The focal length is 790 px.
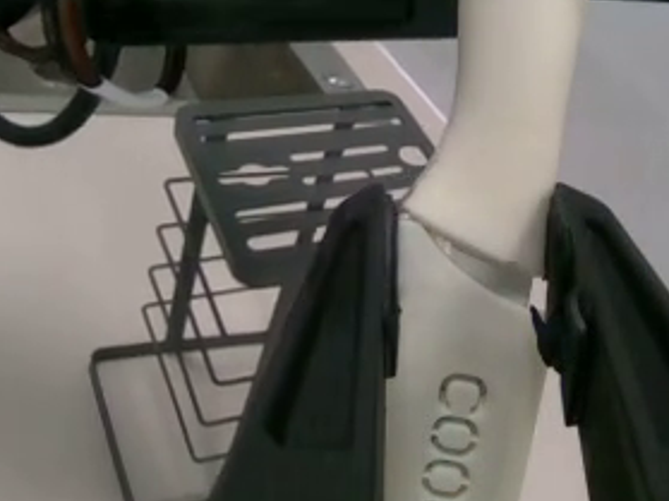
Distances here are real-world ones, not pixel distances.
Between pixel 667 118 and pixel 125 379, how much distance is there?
20.93 inches

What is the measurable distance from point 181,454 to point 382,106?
0.742 feet

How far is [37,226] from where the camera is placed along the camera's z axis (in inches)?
21.56

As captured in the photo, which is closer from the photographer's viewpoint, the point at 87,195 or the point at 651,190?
the point at 87,195

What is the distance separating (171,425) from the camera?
1.538 feet

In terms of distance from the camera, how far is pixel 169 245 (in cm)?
56.8

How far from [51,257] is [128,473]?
0.16m

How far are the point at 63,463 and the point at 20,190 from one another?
0.702ft

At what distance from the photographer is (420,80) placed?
83.2 cm

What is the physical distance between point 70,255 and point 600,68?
0.53 m

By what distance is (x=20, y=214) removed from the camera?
1.806ft

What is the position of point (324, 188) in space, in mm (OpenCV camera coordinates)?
(-3, -28, 354)

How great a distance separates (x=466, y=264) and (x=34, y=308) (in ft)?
1.44

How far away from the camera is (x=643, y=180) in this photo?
28.97 inches

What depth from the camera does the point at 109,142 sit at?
2.052 feet

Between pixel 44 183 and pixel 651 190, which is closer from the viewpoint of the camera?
pixel 44 183

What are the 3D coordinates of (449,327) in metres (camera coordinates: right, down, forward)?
(0.017, 0.011, 0.113)

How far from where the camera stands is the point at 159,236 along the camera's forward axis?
57.0 centimetres

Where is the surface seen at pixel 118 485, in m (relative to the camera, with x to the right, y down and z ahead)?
(-0.114, 0.126, 0.438)

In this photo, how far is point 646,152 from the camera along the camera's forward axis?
730 millimetres
